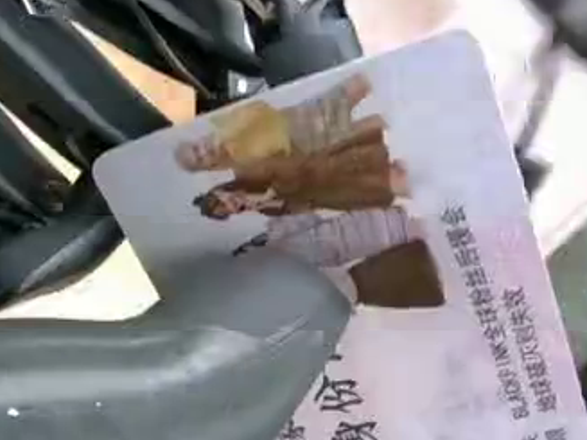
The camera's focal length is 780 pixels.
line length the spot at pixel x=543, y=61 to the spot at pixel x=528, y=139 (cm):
5
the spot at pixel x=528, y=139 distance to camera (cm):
48
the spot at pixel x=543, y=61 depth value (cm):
45
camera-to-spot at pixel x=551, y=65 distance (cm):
45
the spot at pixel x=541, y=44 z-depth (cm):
45
